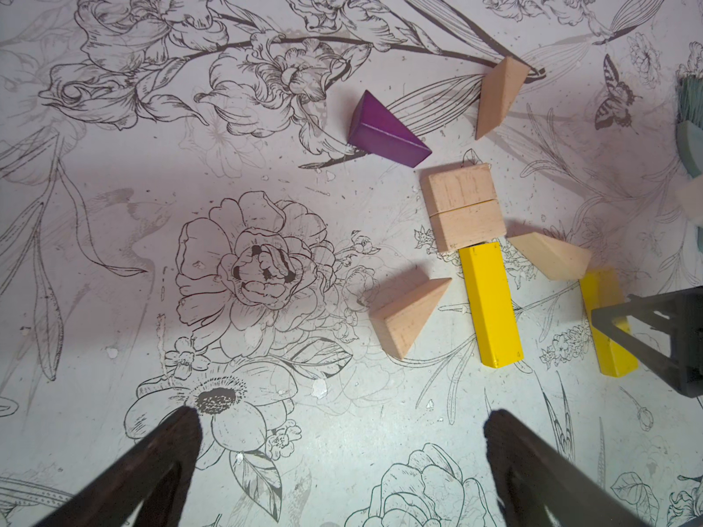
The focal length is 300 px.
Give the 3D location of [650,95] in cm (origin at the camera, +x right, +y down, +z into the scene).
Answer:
(34.6, -18.2, 34.9)

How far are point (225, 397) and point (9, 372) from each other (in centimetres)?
11.3

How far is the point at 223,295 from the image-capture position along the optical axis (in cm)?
19.3

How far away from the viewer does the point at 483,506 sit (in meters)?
0.236

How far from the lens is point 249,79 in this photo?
0.211m

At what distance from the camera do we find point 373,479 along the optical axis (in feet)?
0.695

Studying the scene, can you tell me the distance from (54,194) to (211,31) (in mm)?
144

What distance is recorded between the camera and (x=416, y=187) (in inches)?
9.63

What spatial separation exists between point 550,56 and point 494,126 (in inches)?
5.23

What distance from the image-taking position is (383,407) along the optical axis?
21.9 cm

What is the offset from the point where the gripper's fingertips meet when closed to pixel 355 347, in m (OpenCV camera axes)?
(0.005, 0.008, 0.121)

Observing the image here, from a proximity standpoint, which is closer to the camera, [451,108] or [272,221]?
[272,221]

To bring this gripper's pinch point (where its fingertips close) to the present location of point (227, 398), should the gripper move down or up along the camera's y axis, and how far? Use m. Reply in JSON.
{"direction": "down", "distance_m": 0.032}

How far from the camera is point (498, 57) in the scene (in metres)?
0.285

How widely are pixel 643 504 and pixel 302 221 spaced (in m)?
0.395

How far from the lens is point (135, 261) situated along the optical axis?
7.08 inches

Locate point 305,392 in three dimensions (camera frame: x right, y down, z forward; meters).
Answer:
(-0.032, 0.083, 0.203)

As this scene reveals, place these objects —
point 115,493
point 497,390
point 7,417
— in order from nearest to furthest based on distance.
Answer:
point 115,493 → point 7,417 → point 497,390

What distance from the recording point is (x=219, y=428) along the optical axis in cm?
18.6

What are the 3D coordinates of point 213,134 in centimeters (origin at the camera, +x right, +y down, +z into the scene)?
(-9.6, -8.4, 20.0)

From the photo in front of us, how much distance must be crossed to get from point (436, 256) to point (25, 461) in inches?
11.05

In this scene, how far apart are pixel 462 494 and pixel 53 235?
323 mm

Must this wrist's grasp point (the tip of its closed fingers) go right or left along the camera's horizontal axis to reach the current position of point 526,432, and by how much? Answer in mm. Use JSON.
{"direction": "right", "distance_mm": 50}

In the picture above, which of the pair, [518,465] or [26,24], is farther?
[26,24]

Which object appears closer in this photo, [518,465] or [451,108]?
[518,465]

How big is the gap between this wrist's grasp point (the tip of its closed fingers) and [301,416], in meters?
0.120

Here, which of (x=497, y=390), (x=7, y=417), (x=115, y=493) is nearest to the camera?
(x=115, y=493)
